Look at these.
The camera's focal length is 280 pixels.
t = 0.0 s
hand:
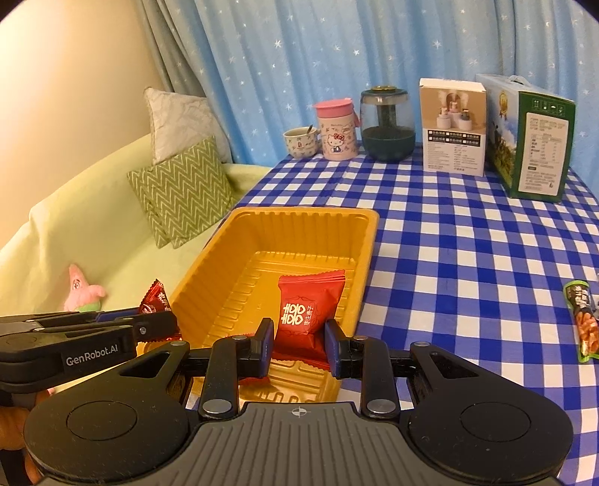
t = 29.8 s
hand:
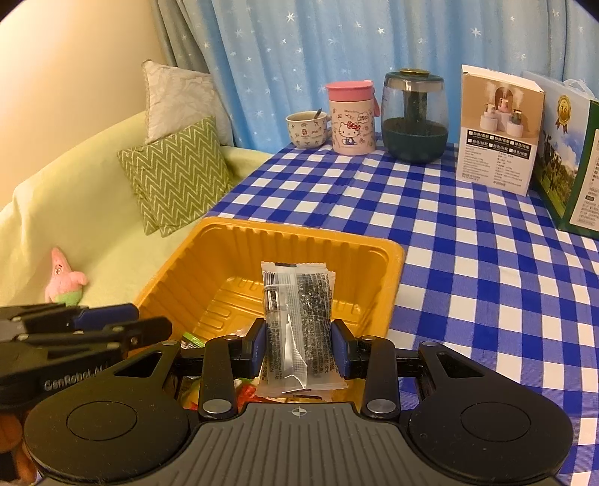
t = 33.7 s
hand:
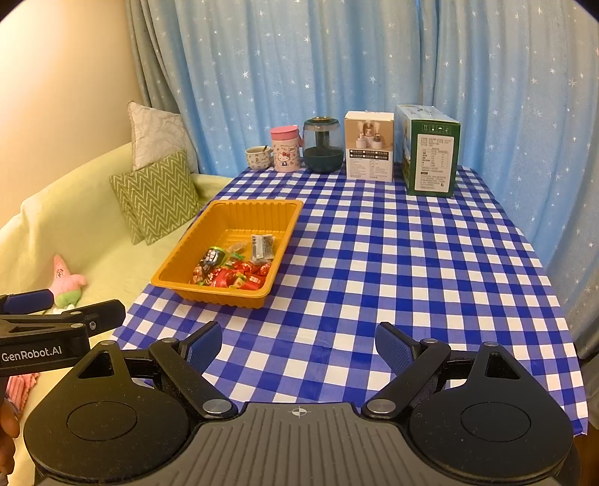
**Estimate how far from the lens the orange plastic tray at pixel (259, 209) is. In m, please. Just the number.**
0.604

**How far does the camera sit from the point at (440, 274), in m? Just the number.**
0.463

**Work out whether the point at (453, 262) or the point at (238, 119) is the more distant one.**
point at (238, 119)

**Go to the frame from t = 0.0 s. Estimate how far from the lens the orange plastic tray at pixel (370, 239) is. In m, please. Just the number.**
0.311

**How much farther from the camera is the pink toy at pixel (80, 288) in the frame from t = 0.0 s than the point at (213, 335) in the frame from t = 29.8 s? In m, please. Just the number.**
0.671

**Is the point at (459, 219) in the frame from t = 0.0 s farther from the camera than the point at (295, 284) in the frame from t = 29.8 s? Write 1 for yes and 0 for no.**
1

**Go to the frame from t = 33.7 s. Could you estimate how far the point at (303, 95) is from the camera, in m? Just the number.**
0.996

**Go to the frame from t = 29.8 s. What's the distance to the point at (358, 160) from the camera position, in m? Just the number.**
0.488

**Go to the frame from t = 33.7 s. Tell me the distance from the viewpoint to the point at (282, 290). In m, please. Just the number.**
0.481

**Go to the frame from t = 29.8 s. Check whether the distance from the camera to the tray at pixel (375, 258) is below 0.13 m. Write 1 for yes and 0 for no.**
0

